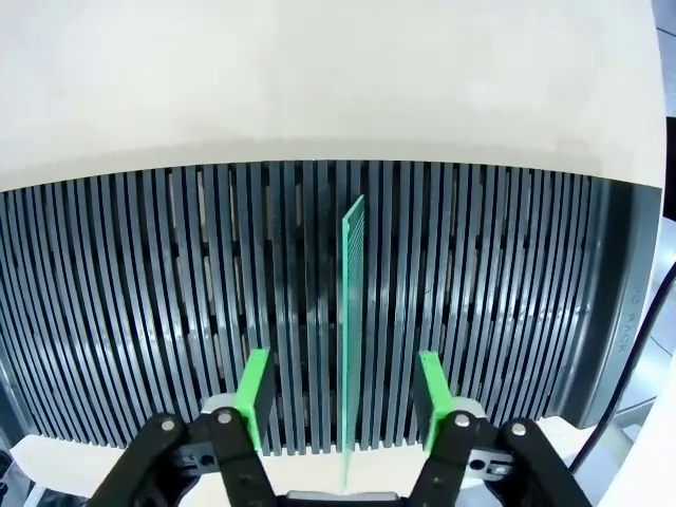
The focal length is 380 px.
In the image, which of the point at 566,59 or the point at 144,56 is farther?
the point at 566,59

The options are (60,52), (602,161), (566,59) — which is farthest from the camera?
(602,161)

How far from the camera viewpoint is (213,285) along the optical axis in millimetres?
186

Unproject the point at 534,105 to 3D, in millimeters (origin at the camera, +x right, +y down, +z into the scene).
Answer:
(121, -98, 196)

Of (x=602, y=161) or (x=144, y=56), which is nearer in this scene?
(x=144, y=56)

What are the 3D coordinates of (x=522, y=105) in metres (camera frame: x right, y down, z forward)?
(0.111, -0.096, 0.196)

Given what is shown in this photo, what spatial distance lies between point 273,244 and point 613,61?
26.8cm

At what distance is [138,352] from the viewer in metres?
0.193

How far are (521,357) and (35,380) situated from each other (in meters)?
0.324

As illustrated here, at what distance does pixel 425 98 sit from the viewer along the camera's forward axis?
190 millimetres

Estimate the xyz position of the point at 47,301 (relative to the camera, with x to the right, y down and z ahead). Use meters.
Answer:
(-0.172, 0.022, 0.175)

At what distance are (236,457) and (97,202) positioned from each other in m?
0.152

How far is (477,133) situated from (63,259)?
0.812 ft

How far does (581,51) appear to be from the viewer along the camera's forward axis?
0.188m

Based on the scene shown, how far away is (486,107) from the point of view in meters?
0.194

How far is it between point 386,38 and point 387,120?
0.047 m

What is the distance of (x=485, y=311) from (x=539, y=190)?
0.076 m

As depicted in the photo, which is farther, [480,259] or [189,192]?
[480,259]

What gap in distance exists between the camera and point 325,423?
0.217 m

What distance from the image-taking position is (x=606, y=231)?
7.79 inches

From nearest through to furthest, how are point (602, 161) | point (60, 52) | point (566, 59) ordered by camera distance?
point (60, 52) → point (566, 59) → point (602, 161)

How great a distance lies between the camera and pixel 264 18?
0.167 meters

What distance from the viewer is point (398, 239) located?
0.621 ft
